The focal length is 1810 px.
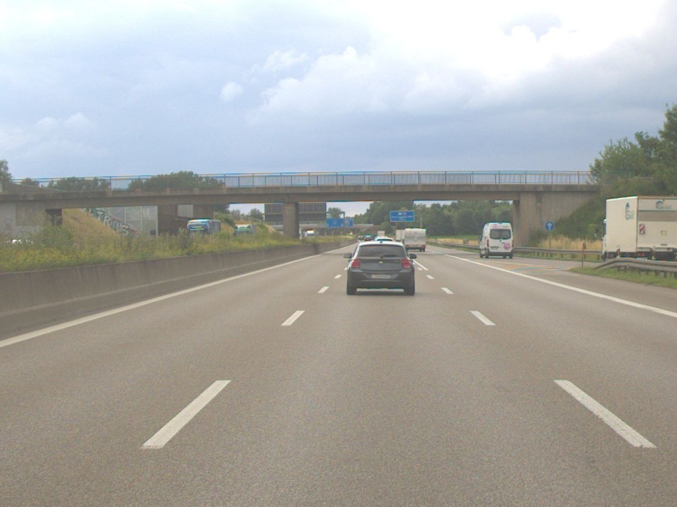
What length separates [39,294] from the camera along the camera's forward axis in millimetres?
30543

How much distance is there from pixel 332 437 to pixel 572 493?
137 inches

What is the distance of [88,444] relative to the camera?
13.5 metres

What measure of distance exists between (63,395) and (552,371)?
588 centimetres

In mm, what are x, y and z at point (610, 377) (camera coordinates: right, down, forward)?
(2974, 1353, 19717)

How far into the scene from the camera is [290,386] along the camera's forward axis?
18607mm

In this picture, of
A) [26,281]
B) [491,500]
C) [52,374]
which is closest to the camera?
[491,500]

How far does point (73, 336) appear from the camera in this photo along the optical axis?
2776 cm

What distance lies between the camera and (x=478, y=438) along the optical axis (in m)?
13.8

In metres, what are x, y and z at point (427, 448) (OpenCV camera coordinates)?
(0.65, 1.40, 13.11)

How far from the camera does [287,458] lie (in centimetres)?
1269

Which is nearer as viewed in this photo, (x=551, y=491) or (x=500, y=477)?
(x=551, y=491)

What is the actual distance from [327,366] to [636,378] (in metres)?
3.75

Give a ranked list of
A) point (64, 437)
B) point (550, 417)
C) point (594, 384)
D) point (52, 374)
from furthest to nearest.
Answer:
point (52, 374)
point (594, 384)
point (550, 417)
point (64, 437)

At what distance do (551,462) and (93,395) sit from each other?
6.49 meters

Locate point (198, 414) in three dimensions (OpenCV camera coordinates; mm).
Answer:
(-1190, 1364, 15488)

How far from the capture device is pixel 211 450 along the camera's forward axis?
42.7 ft

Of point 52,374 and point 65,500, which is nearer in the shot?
point 65,500

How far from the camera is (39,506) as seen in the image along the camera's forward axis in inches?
410

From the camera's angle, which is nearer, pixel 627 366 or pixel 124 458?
pixel 124 458

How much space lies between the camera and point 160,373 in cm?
2021

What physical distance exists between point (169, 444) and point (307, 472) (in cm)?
193

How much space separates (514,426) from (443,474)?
313cm
